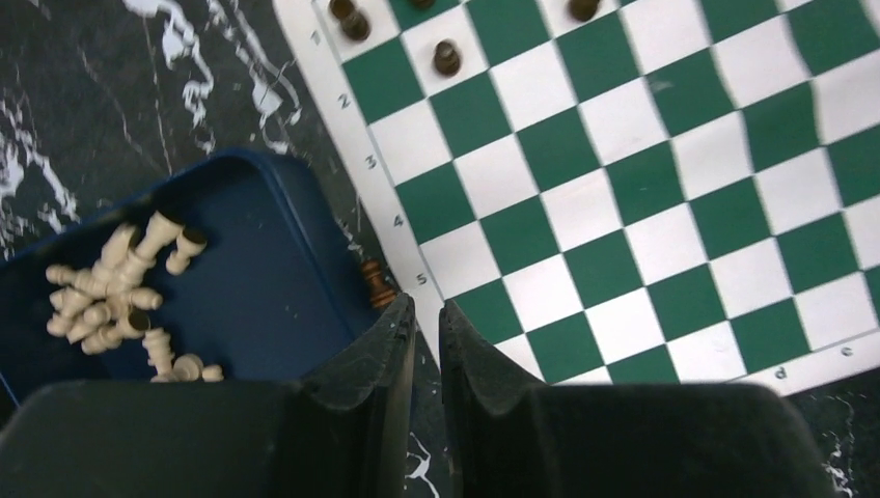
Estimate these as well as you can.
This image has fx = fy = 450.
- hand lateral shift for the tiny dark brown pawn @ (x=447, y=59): Right: 10mm
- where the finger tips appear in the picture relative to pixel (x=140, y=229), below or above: Below
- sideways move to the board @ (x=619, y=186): Right: 106mm
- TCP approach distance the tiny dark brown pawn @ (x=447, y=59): 142mm
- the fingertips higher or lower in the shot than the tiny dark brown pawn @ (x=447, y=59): Lower
